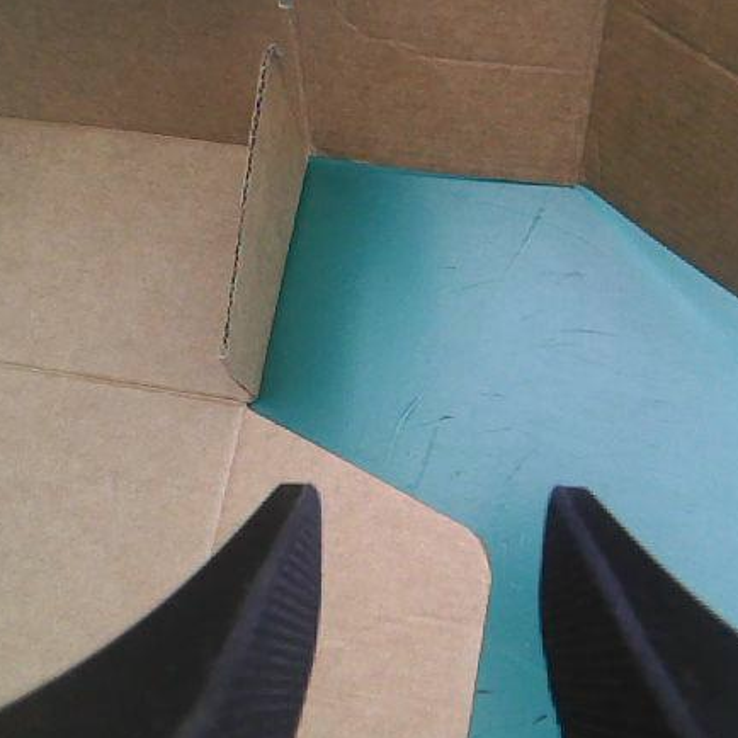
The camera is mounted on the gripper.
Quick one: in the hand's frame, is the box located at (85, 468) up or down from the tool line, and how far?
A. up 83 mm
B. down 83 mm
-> B.
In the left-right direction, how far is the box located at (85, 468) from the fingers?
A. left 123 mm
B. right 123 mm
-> A.
